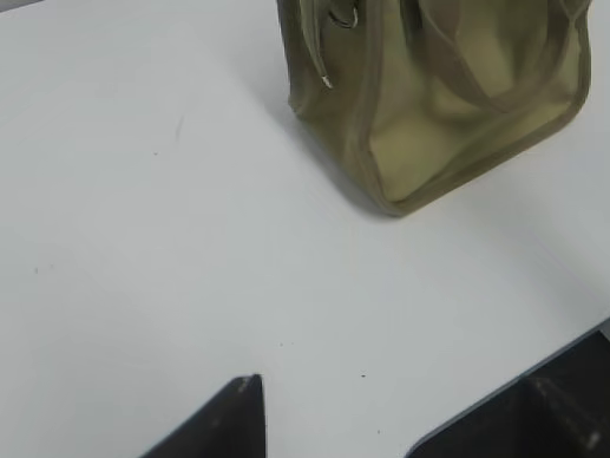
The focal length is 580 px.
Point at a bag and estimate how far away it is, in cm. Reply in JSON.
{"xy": [472, 106], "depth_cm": 42.2}
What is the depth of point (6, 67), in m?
0.52
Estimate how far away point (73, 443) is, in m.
0.33
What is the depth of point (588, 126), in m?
0.50
